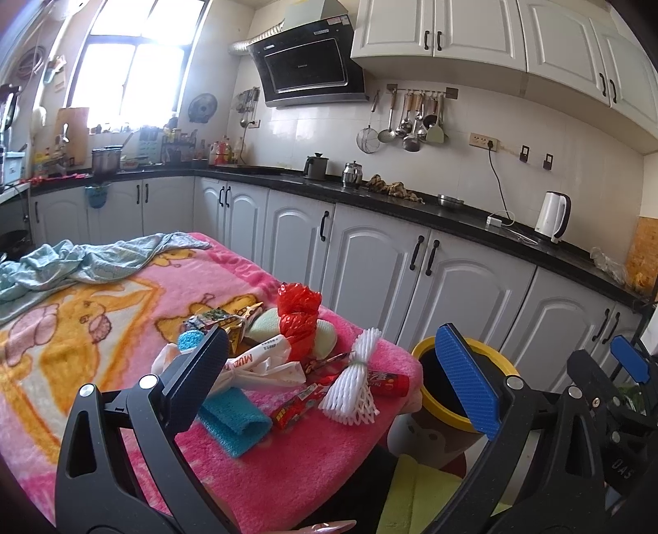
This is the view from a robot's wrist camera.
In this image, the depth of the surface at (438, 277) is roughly 32.5 in.
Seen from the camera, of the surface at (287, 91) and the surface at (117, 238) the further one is the surface at (287, 91).
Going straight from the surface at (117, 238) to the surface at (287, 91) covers 62.4 in.
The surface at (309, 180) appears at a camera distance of 54.5 in.
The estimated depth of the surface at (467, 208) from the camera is 45.4 in.
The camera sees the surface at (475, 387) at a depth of 2.9 in.
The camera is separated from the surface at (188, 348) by 10.1 in.
